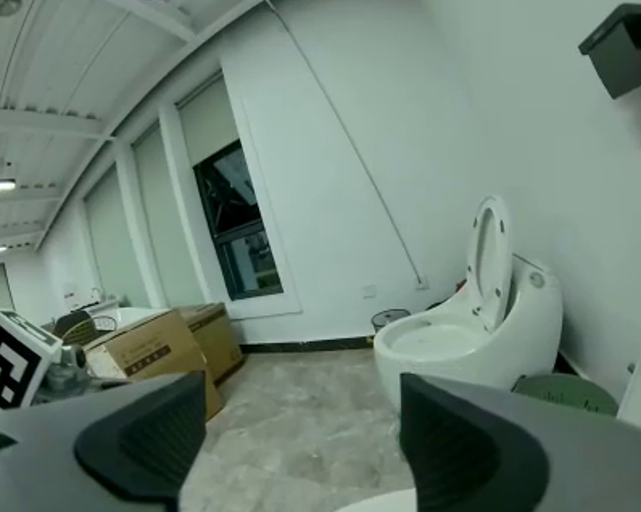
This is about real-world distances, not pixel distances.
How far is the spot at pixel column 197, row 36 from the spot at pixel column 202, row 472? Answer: The Euclidean distance from the spot at pixel column 197, row 36 to the spot at pixel column 202, row 472 measures 2.8 meters.
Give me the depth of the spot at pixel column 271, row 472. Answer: The photo places the spot at pixel column 271, row 472 at a depth of 0.8 meters.
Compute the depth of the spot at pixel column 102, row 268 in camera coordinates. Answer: From where the picture was taken, the spot at pixel column 102, row 268 is about 2.9 meters away.
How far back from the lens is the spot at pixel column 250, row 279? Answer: The estimated depth of the spot at pixel column 250, row 279 from the camera is 2.2 meters.
